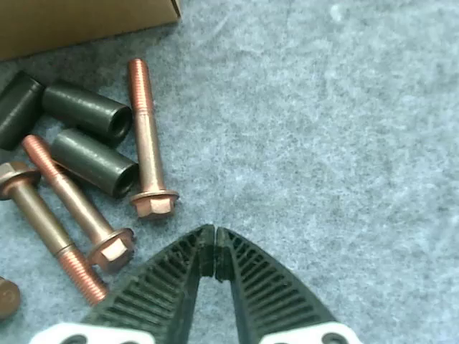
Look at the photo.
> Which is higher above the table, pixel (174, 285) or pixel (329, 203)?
pixel (174, 285)
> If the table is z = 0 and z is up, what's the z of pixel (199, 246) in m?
0.029
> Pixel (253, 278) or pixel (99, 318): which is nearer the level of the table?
pixel (253, 278)
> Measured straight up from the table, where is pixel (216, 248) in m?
0.024
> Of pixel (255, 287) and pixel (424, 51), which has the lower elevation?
pixel (424, 51)
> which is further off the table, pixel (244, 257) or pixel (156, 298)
pixel (156, 298)
